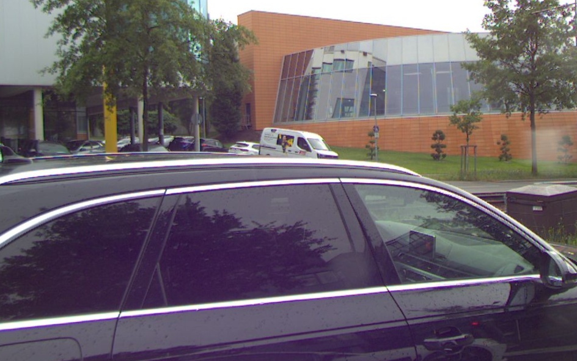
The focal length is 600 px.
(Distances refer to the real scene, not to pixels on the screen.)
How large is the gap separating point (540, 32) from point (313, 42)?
3537 cm

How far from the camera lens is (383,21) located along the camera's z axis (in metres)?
73.0

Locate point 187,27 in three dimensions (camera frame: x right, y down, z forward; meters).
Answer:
(-3.92, -5.75, 23.35)

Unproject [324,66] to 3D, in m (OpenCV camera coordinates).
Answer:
(3.52, -10.67, 58.44)

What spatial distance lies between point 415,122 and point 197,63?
3093cm

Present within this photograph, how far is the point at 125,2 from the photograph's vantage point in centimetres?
2335

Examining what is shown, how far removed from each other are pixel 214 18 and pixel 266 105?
1485 inches

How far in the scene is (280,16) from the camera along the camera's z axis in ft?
211

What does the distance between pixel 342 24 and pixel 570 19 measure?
36912mm

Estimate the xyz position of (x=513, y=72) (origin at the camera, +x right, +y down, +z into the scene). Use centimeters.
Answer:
(1322, -606, 3456)

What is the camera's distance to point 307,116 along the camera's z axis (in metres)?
58.8

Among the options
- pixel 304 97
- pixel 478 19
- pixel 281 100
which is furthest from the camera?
pixel 281 100

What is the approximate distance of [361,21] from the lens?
71067 millimetres

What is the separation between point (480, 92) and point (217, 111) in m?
31.3

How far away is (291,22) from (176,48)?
1762 inches

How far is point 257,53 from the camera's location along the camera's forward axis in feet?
206

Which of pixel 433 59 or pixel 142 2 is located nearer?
pixel 142 2

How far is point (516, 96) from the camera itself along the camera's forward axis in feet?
125

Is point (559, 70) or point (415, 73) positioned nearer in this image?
point (559, 70)

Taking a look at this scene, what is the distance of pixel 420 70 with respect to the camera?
213 feet

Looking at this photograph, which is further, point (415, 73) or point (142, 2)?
point (415, 73)

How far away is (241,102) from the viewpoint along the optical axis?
64854 millimetres

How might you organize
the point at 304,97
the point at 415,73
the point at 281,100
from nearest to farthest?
1. the point at 304,97
2. the point at 281,100
3. the point at 415,73
